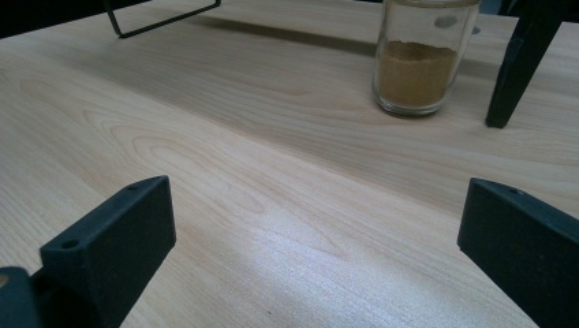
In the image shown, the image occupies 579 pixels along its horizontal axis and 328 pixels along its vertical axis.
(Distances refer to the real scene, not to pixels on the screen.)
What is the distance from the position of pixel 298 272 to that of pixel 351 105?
0.727 ft

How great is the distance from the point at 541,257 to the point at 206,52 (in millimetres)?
512

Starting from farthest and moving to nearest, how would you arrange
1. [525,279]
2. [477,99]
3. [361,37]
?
[361,37], [477,99], [525,279]

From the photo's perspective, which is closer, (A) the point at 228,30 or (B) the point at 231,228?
(B) the point at 231,228

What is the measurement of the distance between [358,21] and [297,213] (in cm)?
52.2

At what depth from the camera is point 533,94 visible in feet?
1.166

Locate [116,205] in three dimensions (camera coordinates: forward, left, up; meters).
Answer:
(0.070, 0.041, -0.010)

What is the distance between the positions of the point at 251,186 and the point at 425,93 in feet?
0.672

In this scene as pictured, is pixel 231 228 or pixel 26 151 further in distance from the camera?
pixel 26 151

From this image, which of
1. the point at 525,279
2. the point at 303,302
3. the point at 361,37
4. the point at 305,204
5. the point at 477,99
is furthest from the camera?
the point at 361,37

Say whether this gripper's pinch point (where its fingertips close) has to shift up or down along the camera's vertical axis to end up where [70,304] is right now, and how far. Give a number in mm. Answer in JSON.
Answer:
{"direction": "down", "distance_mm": 21}

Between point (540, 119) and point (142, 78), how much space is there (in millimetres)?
498

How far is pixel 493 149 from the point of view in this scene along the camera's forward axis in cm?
28.3

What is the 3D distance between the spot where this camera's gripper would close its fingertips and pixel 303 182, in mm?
145

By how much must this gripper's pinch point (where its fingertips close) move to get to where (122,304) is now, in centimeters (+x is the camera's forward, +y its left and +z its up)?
(-4.6, 4.6, -2.5)

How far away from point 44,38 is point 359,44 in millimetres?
595

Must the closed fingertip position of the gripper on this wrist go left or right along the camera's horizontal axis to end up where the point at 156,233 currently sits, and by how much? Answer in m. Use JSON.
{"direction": "left", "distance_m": 0.045}

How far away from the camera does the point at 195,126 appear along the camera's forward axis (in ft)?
1.070

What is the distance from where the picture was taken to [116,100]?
37.6 cm

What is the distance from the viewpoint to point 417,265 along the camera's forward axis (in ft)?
0.641

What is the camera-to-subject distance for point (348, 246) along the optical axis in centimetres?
20.8

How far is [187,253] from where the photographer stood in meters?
0.206

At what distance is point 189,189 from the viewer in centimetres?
25.3

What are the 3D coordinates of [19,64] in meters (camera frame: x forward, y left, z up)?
(0.470, 0.429, 0.157)

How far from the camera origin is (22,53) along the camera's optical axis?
50.9 cm

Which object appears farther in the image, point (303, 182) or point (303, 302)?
point (303, 182)

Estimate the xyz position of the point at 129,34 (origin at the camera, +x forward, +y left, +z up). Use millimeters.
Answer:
(565, 307, 247)
